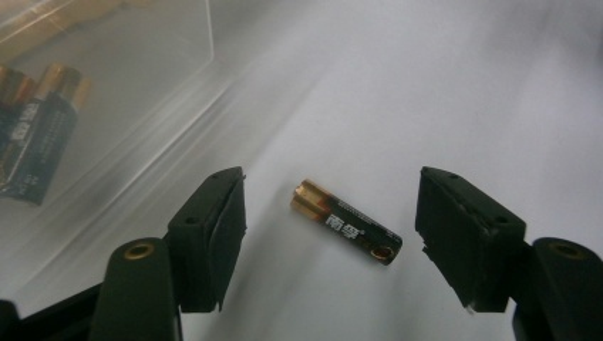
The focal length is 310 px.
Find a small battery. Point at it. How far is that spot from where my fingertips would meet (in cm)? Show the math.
Where the fingertips would meet: at (327, 191), depth ~ 11.4 cm
Small battery: at (315, 202), depth ~ 13.3 cm
Ahead = object depth - fingertip depth = 13.3 - 11.4 = 1.9 cm
Right of the fingertips ~ -0.4 cm
Down from the fingertips ~ 0.6 cm
Straight-line distance = sqrt(ahead**2 + right**2 + down**2) = sqrt(1.9**2 + (-0.4)**2 + 0.6**2) = 2.0 cm
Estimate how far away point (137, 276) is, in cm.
5.8
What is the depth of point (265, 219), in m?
0.140
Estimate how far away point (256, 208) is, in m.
0.141
